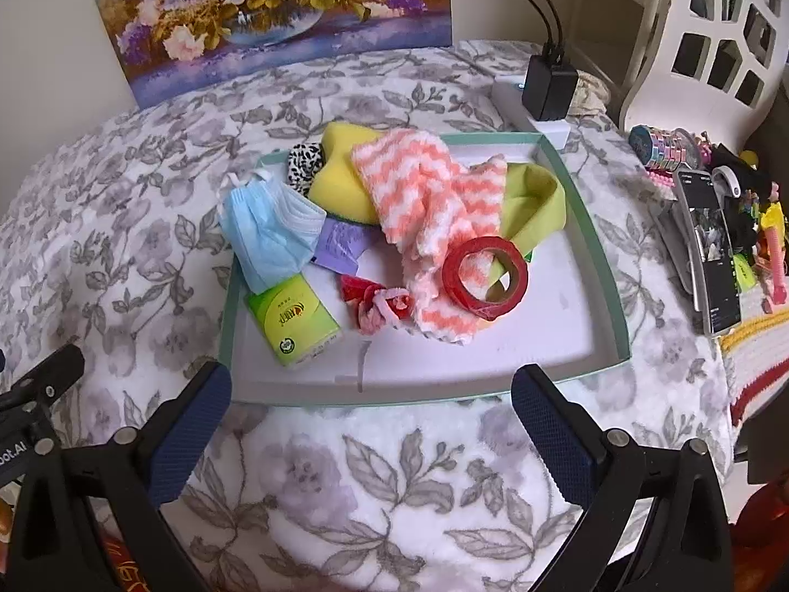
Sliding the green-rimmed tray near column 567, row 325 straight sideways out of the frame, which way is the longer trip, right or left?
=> Left.
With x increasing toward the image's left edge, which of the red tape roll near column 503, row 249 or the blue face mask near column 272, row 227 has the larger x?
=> The blue face mask.
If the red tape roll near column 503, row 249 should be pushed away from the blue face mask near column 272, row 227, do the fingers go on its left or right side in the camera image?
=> Left.
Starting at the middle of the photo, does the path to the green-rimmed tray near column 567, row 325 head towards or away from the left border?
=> Away from.
